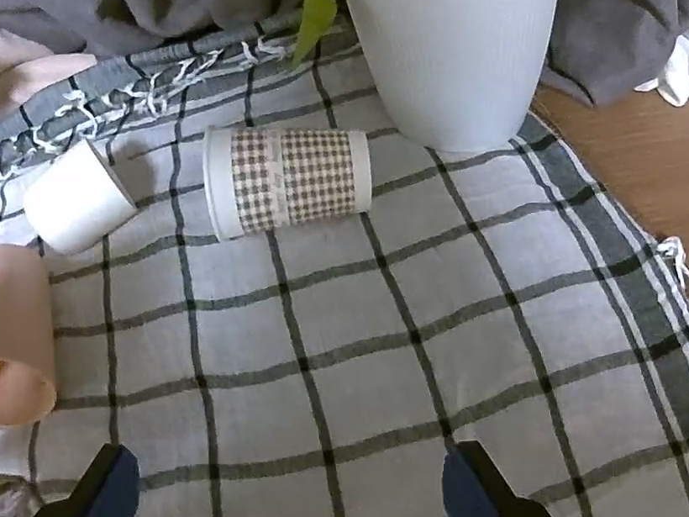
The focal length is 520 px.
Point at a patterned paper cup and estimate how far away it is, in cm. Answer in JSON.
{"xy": [265, 179], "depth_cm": 27.8}
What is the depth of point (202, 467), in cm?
25.5
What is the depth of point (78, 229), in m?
0.330
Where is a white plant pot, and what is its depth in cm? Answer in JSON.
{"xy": [452, 28], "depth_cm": 23.5}
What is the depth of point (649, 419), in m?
0.208
